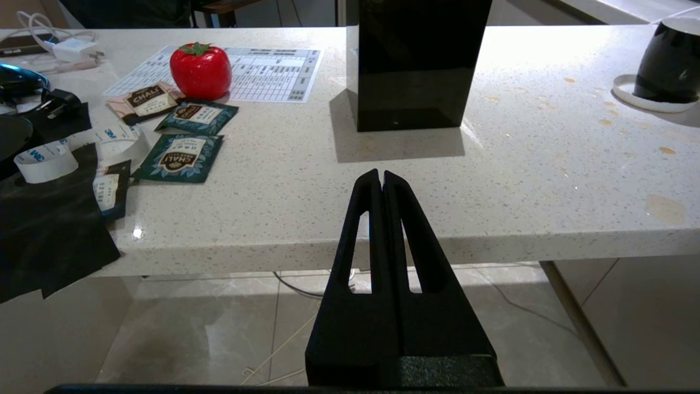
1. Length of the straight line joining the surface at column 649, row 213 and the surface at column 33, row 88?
The segment joining the surface at column 649, row 213 and the surface at column 33, row 88 has a length of 28.0 in.
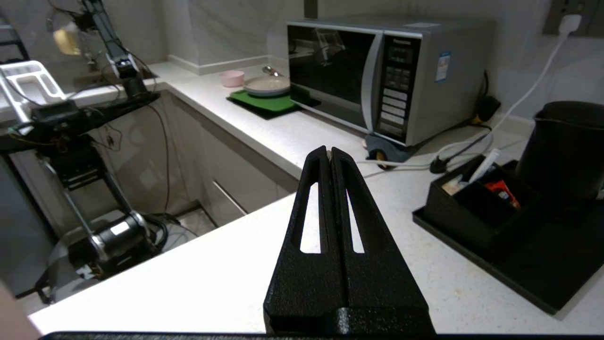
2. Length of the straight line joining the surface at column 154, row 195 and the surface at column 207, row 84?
The segment joining the surface at column 154, row 195 and the surface at column 207, row 84 has a length of 27.3 in.
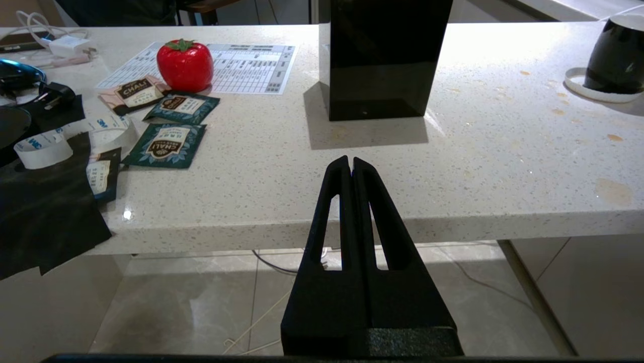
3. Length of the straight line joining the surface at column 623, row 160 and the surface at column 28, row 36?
The segment joining the surface at column 623, row 160 and the surface at column 28, row 36 has a length of 38.2 in.
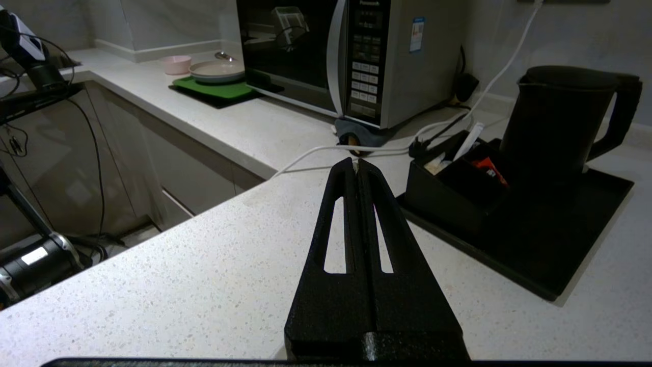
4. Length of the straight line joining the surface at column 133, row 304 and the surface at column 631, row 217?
The segment joining the surface at column 133, row 304 and the surface at column 631, row 217 has a length of 27.5 in.
